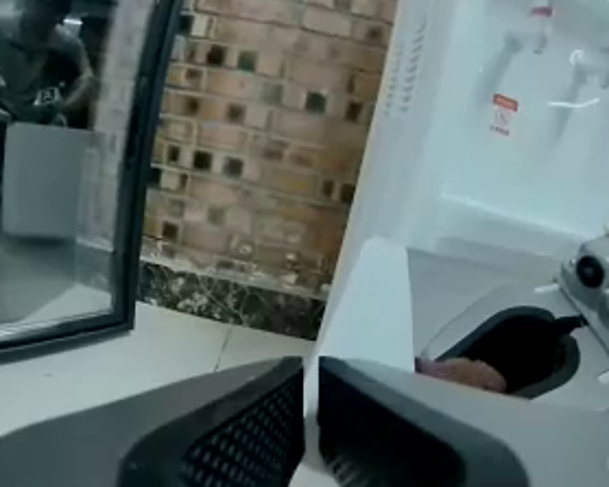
What depth does the camera see pixel x=108, y=199 at? (Unit: cm) Leave out the unit.
56.1
dist pixel x=166, y=352 to pixel x=108, y=199? (Unit: cm) Leave out the unit.
33.2
So how far away from us is pixel x=116, y=319 in this picture? (Unit: cm) Leave out the unit.
63.1
what depth is pixel x=490, y=123 at
(Unit: cm) Leave out the unit.
32.0
Camera-to-pixel x=583, y=60 range? (Unit: cm) Leave out the unit.
29.6
